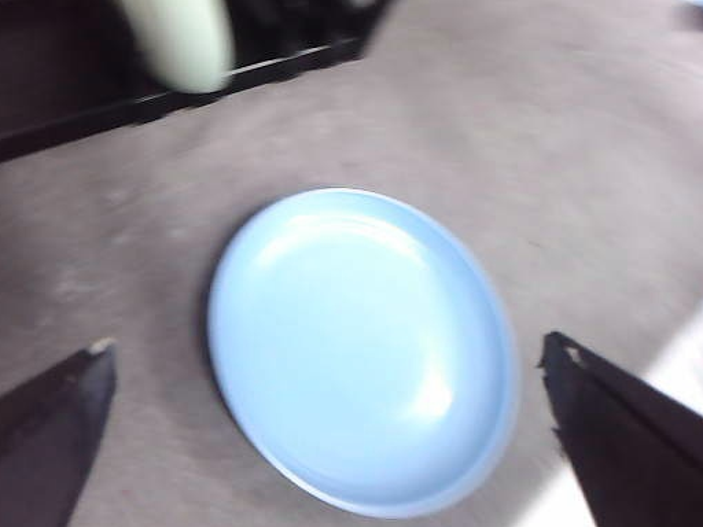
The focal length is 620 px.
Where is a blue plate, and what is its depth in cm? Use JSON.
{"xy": [361, 349], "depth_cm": 39.8}
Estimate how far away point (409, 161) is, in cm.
50.5
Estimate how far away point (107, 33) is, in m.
0.401
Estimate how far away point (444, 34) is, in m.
0.602
